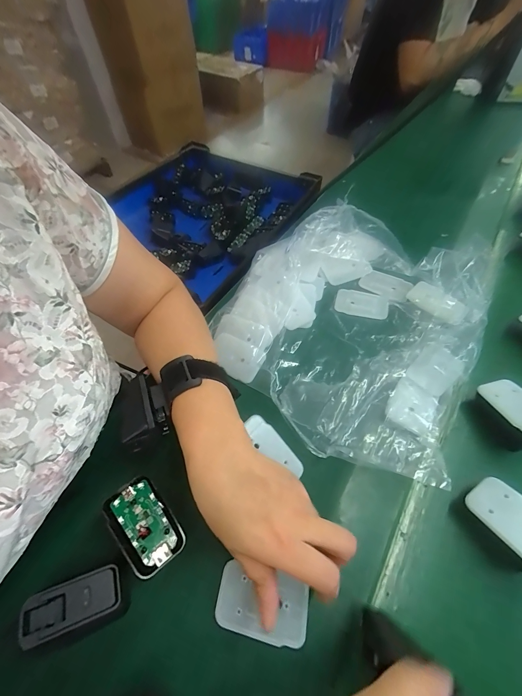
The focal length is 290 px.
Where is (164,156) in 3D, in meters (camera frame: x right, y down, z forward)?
(-0.587, -1.168, 1.777)

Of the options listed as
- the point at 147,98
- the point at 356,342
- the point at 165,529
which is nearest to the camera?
the point at 165,529

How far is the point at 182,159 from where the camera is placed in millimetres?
840

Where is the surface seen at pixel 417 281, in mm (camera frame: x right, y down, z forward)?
(213, -90, 398)

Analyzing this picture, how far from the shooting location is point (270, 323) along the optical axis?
356 mm

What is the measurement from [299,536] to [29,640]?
0.655 ft

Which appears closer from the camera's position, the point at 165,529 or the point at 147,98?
the point at 165,529

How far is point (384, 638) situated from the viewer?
0.623ft

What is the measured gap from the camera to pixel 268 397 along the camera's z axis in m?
0.33

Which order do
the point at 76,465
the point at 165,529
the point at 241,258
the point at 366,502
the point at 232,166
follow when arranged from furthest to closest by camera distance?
1. the point at 232,166
2. the point at 241,258
3. the point at 366,502
4. the point at 165,529
5. the point at 76,465

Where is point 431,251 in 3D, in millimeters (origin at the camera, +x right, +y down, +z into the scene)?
(205, -116, 350)

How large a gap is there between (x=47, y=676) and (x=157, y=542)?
105mm

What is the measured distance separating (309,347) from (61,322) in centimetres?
26.3

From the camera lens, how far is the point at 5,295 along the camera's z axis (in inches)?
5.93

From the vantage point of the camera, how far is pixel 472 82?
650mm

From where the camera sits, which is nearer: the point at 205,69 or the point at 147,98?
the point at 147,98

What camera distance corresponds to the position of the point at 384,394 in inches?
11.17

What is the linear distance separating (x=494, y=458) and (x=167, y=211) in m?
0.85

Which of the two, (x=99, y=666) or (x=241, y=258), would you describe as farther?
(x=241, y=258)

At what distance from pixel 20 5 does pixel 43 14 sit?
69mm

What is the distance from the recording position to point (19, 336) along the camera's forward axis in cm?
15.7

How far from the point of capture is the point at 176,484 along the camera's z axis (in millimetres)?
283
